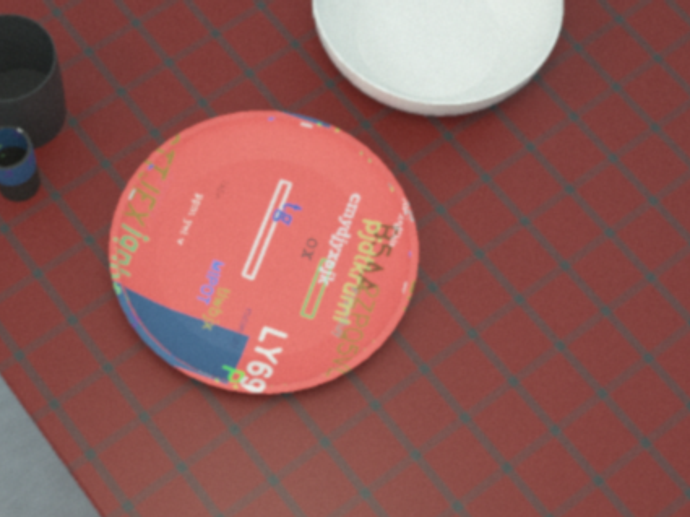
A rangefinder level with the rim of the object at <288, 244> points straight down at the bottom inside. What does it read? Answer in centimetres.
roughly 1.4 centimetres
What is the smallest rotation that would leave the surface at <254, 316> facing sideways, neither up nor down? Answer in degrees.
roughly 90°
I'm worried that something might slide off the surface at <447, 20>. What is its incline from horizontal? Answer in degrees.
roughly 0°
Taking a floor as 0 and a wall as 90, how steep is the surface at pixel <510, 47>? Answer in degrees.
roughly 34°
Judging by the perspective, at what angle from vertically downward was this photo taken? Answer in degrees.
roughly 24°
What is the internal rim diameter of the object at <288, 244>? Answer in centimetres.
roughly 18.5 centimetres
